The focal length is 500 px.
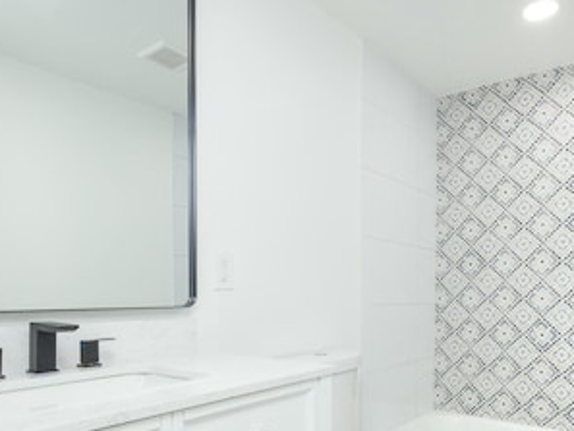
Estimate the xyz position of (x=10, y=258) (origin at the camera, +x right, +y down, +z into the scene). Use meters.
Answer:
(-0.64, 0.11, 1.26)

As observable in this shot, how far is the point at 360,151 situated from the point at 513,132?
1.01 metres

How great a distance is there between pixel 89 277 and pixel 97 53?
621mm

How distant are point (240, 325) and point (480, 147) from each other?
1958 mm

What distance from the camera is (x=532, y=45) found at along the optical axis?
8.27ft

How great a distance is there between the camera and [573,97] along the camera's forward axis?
104 inches

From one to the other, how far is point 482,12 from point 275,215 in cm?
131

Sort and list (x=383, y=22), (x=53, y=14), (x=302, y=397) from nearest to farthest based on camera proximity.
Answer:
(x=302, y=397), (x=53, y=14), (x=383, y=22)

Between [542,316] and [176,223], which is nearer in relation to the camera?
[176,223]

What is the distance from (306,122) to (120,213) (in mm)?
973

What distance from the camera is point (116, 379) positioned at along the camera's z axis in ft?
4.27

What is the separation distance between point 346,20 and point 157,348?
1726mm

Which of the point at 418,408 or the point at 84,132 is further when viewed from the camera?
the point at 418,408

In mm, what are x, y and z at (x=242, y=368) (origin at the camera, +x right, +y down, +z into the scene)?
(-109, 399, 1262)

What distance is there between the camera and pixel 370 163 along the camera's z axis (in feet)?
8.34

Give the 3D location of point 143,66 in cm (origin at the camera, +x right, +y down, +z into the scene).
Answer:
(-41, -42, 162)

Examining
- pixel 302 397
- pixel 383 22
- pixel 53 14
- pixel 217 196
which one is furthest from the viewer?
pixel 383 22

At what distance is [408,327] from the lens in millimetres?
2705

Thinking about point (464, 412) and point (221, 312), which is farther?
point (464, 412)

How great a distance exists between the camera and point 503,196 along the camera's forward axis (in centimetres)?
280

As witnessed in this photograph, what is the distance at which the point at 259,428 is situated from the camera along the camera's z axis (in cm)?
107

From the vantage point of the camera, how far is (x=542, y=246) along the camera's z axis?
261cm

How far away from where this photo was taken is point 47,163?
1.37m
